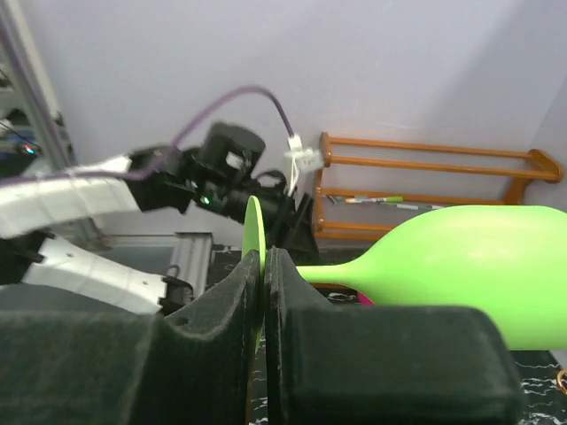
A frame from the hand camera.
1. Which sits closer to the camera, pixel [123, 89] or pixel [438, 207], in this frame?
pixel [123, 89]
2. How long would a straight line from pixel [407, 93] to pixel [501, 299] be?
25.4 inches
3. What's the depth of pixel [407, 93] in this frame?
28.0 inches
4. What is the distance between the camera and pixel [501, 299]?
6.1 inches
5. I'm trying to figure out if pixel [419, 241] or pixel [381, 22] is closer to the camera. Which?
pixel [419, 241]
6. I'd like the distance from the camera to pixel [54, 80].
26.4 inches
